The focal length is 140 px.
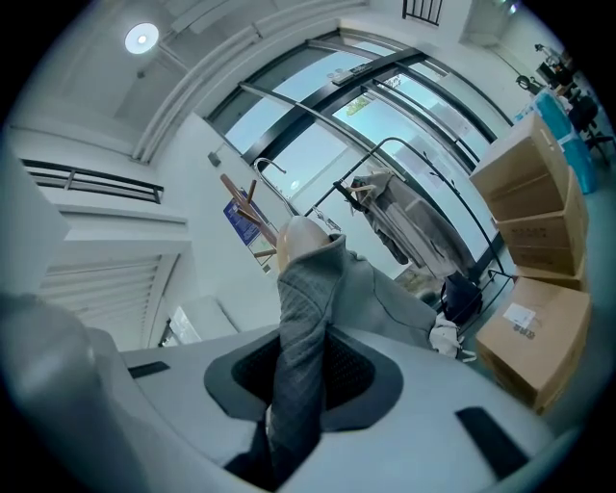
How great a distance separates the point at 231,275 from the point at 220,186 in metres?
0.886

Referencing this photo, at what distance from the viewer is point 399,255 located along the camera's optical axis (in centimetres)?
99.1

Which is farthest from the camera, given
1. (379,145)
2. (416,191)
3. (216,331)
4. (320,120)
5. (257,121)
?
(257,121)

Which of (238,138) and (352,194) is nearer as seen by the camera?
(352,194)

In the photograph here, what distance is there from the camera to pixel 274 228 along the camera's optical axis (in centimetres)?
109.9

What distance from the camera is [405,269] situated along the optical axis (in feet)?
3.766

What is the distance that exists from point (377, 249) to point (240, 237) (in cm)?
121.0

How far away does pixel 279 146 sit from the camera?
1479 mm

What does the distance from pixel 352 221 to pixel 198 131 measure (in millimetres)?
2419

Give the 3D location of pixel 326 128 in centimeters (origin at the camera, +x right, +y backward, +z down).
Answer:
(21.6, -134.3, -134.2)

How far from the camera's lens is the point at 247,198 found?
0.487 m

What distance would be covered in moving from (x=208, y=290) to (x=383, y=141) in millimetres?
2064

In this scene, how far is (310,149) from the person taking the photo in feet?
4.635

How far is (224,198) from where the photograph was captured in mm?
1232

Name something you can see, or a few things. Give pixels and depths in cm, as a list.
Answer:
- cloth (307, 327): 8.7 cm

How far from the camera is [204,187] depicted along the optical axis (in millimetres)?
1317

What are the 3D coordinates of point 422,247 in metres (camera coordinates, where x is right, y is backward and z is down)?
(0.708, -0.757, 0.000)

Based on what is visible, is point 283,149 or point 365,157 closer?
point 365,157
